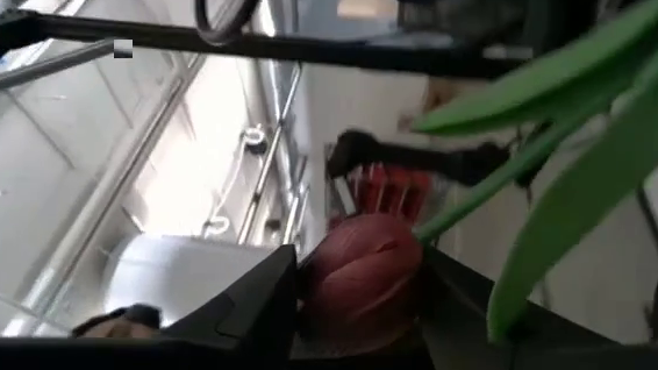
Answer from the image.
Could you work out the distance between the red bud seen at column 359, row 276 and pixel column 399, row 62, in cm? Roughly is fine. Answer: Roughly 58 cm in a straight line.
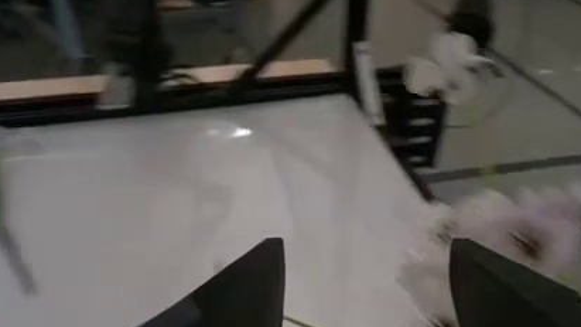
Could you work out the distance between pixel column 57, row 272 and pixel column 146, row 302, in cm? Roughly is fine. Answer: Roughly 12 cm in a straight line.
